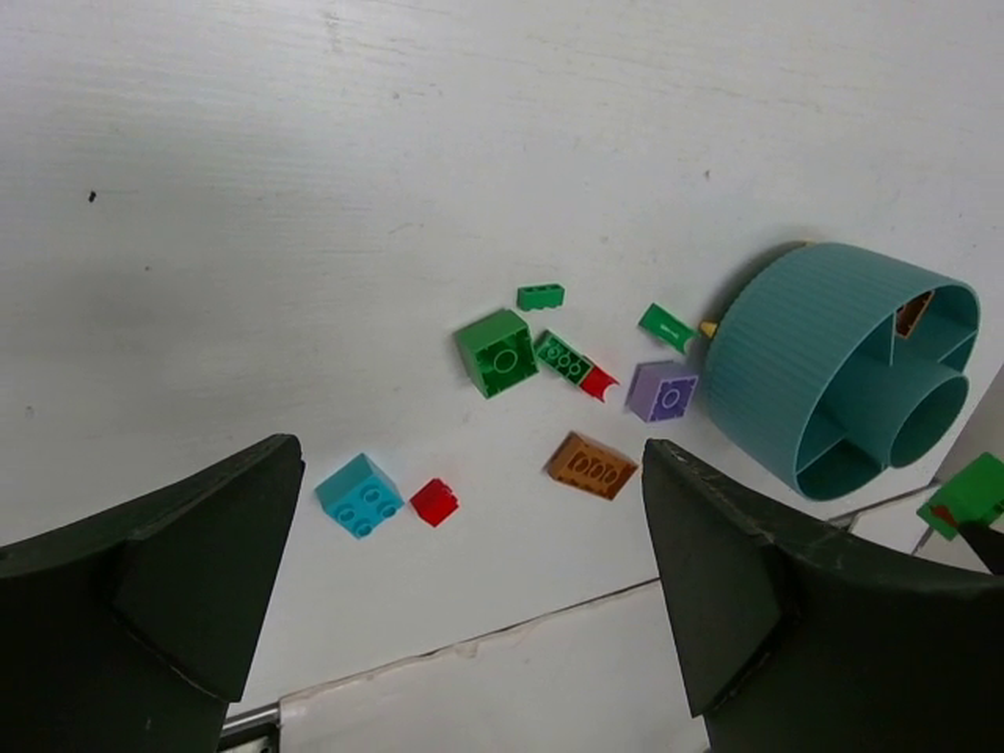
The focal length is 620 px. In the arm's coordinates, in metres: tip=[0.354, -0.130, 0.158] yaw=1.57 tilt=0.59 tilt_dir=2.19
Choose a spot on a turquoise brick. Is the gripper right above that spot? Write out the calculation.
Turquoise brick: pixel (361, 498)
Where the gripper would land: (313, 258)
Gap right in the image: about 0.001 m
Gap up in the image: about -0.123 m
Image right, in the arm's axes = (cos(yaw), sin(yaw)) = (cos(1.57), sin(1.57)) = (0.001, 1.000)
Image up, in the arm's axes = (-sin(yaw), cos(yaw)) = (-1.000, 0.001)
Move = gap right * image right + gap up * image up = 0.001 * (0.001, 1.000) + (-0.123) * (-1.000, 0.001) = (0.123, 0.001) m
New position = tip + move = (0.354, -0.130) + (0.123, 0.001) = (0.477, -0.129) m
Length of the move = sqrt(0.123^2 + 0.001^2) = 0.123 m
Lined up (within 0.02 m)? 0.123 >= 0.02, so no
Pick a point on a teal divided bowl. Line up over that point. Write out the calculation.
Teal divided bowl: pixel (789, 344)
Where the gripper would land: (313, 258)
Gap right in the image: about 0.233 m
Gap up in the image: about -0.068 m
Image right, in the arm's axes = (cos(yaw), sin(yaw)) = (cos(1.57), sin(1.57)) = (0.001, 1.000)
Image up, in the arm's axes = (-sin(yaw), cos(yaw)) = (-1.000, 0.001)
Move = gap right * image right + gap up * image up = 0.233 * (0.001, 1.000) + (-0.068) * (-1.000, 0.001) = (0.068, 0.233) m
New position = tip + move = (0.354, -0.130) + (0.068, 0.233) = (0.422, 0.103) m
Length of the move = sqrt(0.068^2 + 0.233^2) = 0.243 m
Lined up before moving (within 0.02 m)? 0.243 >= 0.02, so no
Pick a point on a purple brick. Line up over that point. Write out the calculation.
Purple brick: pixel (664, 385)
Where the gripper would land: (313, 258)
Gap right in the image: about 0.194 m
Gap up in the image: about -0.110 m
Image right, in the arm's axes = (cos(yaw), sin(yaw)) = (cos(1.57), sin(1.57)) = (0.001, 1.000)
Image up, in the arm's axes = (-sin(yaw), cos(yaw)) = (-1.000, 0.001)
Move = gap right * image right + gap up * image up = 0.194 * (0.001, 1.000) + (-0.110) * (-1.000, 0.001) = (0.110, 0.194) m
New position = tip + move = (0.354, -0.130) + (0.110, 0.194) = (0.464, 0.064) m
Length of the move = sqrt(0.110^2 + 0.194^2) = 0.223 m
Lined up before moving (within 0.02 m)? 0.223 >= 0.02, so no
